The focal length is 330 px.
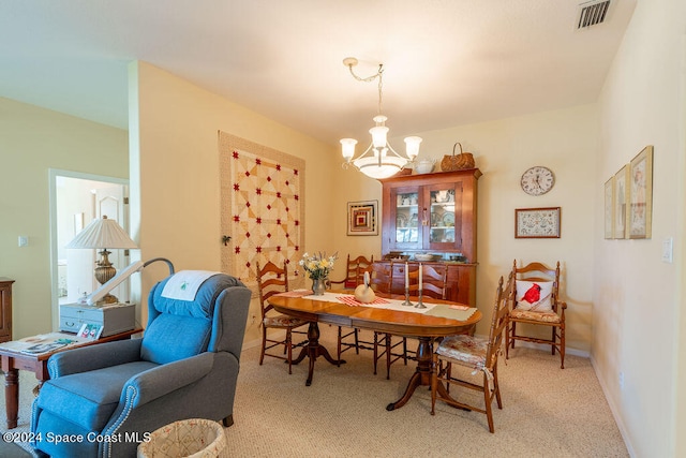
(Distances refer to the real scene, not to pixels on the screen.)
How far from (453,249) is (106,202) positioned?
14.6 ft

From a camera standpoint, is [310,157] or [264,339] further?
[310,157]

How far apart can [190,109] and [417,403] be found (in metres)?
3.16

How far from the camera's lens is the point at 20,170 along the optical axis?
11.2 feet

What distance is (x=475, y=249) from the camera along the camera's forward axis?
3930 mm

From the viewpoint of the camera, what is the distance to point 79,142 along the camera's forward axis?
387 centimetres

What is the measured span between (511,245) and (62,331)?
14.3 feet

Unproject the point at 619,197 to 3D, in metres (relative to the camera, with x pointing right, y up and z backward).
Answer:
(1.86, 0.21, -2.25)

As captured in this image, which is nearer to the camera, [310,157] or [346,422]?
[346,422]

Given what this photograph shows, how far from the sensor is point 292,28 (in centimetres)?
224

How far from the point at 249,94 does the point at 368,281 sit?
219 cm

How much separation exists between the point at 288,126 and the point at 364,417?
3.36 m

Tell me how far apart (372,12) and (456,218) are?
99.4 inches

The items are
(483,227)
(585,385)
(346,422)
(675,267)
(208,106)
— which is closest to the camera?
(675,267)

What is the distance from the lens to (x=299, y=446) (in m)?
1.95

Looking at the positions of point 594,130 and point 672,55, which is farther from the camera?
point 594,130

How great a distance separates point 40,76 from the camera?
288cm

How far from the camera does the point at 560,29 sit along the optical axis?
222 centimetres

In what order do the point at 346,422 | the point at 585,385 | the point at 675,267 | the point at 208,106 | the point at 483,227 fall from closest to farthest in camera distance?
the point at 675,267
the point at 346,422
the point at 585,385
the point at 208,106
the point at 483,227

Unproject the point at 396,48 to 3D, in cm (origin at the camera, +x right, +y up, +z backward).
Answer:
(39, 133, -247)

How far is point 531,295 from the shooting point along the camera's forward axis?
351 centimetres

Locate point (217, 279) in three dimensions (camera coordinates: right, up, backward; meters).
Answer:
(-0.81, -0.33, -2.16)

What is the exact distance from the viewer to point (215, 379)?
78.9 inches
